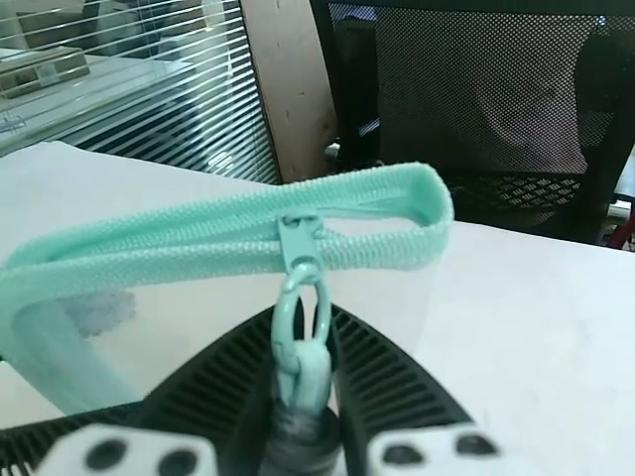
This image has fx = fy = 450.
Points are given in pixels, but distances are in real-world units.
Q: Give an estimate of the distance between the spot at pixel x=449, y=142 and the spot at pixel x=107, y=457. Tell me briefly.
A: Best guess: 83.3cm.
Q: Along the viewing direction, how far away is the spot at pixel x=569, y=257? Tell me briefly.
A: Roughly 43.4cm from the viewpoint.
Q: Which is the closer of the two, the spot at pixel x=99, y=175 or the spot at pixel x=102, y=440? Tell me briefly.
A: the spot at pixel x=102, y=440
